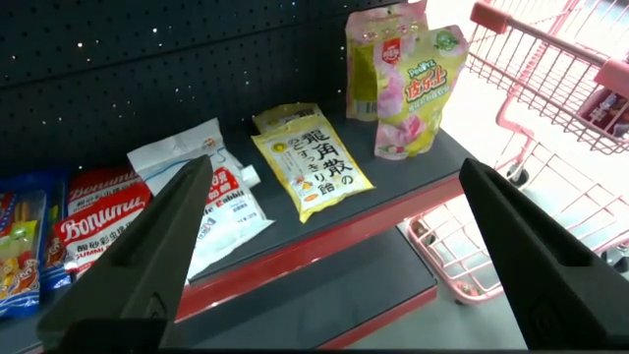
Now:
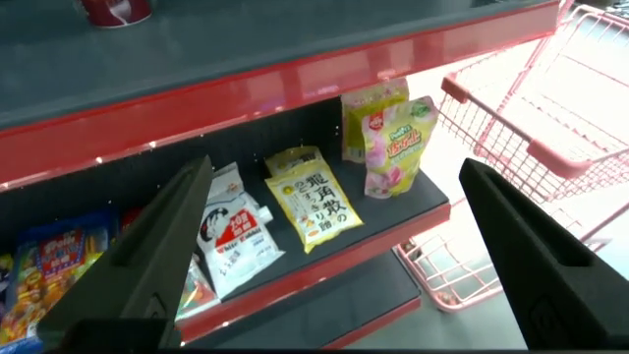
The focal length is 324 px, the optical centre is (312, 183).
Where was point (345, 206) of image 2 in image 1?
[351, 167]
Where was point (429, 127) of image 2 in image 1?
[457, 65]
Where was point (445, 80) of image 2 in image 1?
[477, 5]
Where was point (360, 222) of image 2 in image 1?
[370, 186]
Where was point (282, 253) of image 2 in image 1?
[271, 222]
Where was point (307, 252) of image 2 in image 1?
[302, 220]
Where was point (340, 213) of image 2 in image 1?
[345, 175]
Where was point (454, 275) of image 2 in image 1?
[475, 262]
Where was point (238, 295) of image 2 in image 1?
[211, 274]
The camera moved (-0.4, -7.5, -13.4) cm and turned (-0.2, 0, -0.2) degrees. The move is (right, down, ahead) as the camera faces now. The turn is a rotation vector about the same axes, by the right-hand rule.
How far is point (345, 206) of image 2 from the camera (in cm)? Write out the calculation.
Same point in image 1: (351, 167)
Lens distortion: small
With the camera's turn undone = (351, 167) rotated by (0.2, 0, 0.2) degrees = (351, 166)
Parallax in y = 166 - 206 = -40 px
Pixels from centre = 166 - 183 = -17 px
Depth = (focal length * move down - pixels from centre * move ahead) / parallax = (324 * (-7.5) - (-17) * (-13.4)) / (-40) = (-2430 - 227.8) / (-40) = -2657.8 / (-40) = 66.4 cm
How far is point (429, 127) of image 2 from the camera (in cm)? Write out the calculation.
Same point in image 1: (457, 65)
Lens distortion: small
With the camera's turn undone = (457, 65) rotated by (0.2, 0, 0.2) degrees = (458, 64)
Parallax in y = 64 - 127 = -63 px
Pixels from centre = 64 - 183 = -119 px
Depth = (focal length * move down - pixels from centre * move ahead) / parallax = (324 * (-7.5) - (-119) * (-13.4)) / (-63) = (-2430 - 1594.6) / (-63) = -4024.6 / (-63) = 63.9 cm
